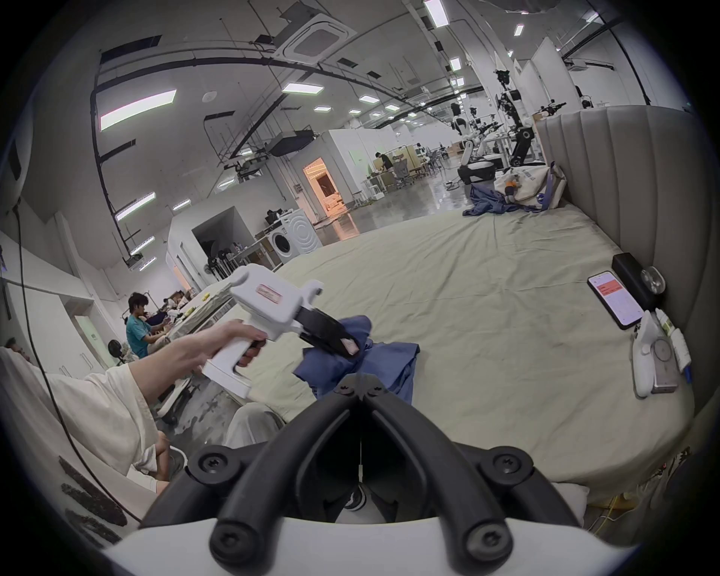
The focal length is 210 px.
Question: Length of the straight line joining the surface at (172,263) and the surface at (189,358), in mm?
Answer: 8303 millimeters.

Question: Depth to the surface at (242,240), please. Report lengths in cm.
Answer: 699.9 centimeters.

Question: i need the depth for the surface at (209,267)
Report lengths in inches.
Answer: 229.1 inches.

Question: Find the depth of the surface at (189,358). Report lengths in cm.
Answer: 23.4 centimeters.

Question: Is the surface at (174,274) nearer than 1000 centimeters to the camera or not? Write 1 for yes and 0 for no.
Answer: 1

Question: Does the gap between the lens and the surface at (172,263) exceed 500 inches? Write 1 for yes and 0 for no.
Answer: 0

